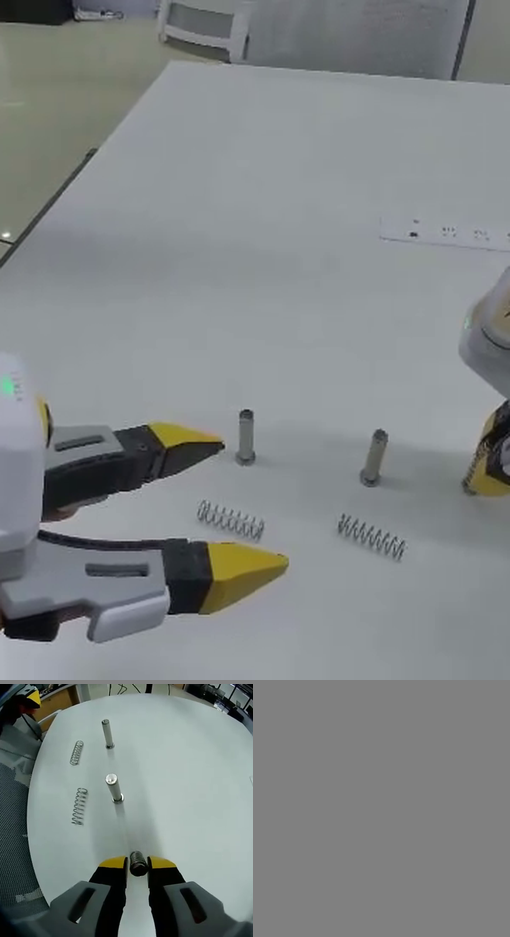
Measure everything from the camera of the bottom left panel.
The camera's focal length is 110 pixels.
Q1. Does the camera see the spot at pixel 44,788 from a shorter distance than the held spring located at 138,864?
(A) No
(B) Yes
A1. (A) No

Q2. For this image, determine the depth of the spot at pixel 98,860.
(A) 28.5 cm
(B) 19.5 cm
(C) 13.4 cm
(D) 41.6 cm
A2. (C) 13.4 cm

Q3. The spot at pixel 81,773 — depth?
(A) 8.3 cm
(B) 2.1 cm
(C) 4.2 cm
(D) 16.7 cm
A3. (D) 16.7 cm

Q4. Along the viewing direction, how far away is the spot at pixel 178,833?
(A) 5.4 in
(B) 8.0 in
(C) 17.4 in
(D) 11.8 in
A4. (A) 5.4 in

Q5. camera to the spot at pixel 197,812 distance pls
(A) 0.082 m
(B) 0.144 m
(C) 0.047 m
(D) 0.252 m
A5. (B) 0.144 m

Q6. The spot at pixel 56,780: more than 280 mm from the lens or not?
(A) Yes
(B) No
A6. (B) No

